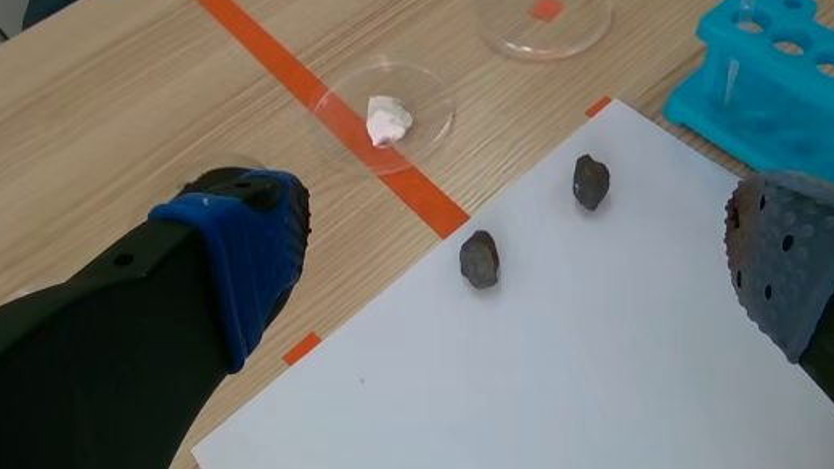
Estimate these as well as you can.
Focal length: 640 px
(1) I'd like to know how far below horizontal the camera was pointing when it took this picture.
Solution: Approximately 58°
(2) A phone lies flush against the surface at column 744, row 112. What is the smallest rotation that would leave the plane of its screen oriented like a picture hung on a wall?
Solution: Approximately 89°
